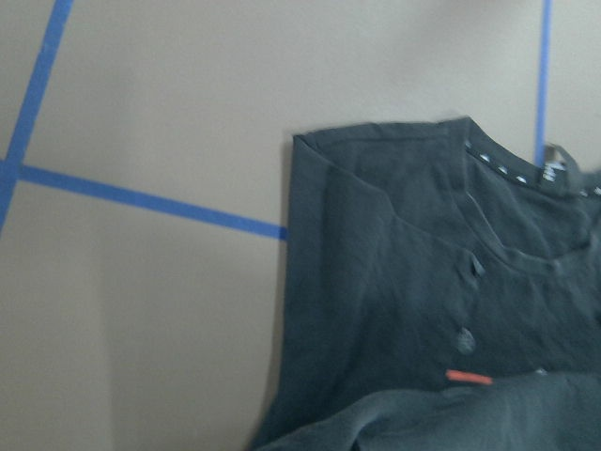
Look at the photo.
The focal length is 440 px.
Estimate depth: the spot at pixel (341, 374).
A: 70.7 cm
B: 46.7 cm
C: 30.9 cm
C
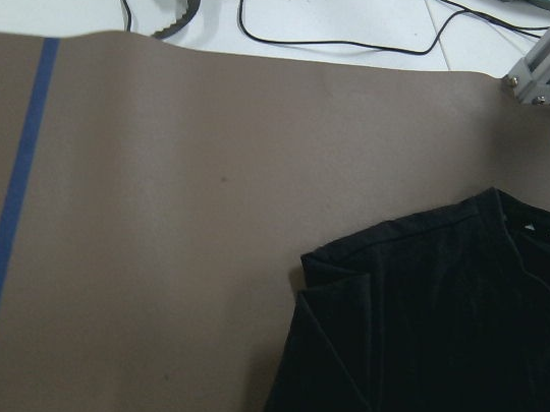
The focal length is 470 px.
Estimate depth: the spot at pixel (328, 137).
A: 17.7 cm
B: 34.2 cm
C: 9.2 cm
B
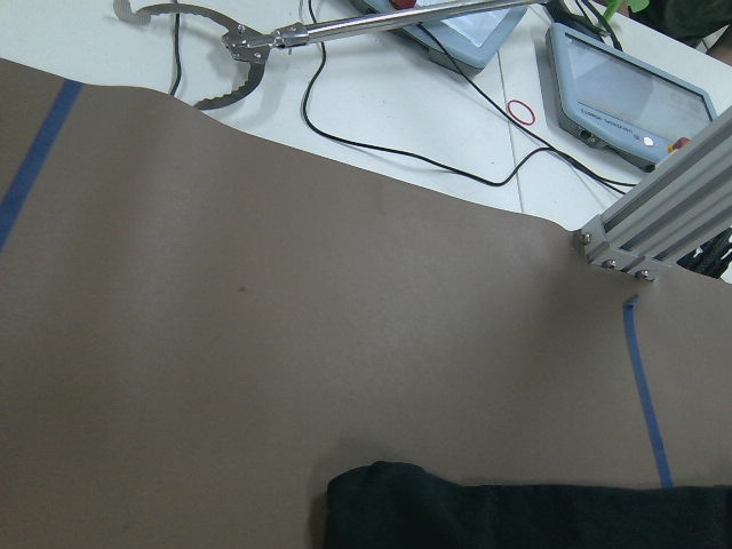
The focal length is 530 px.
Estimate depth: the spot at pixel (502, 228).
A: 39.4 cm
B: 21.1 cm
A
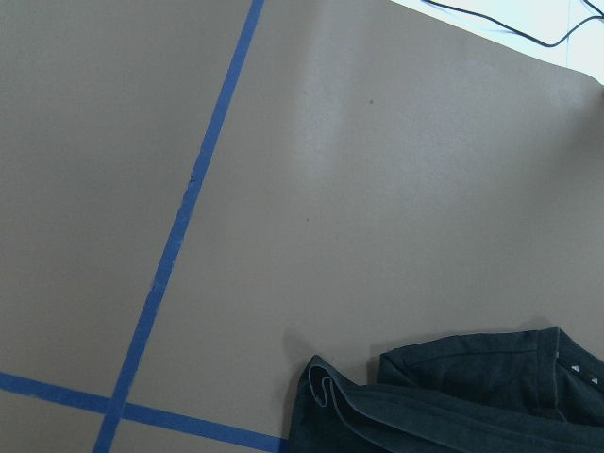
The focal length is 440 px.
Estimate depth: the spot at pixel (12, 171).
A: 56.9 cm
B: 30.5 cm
B
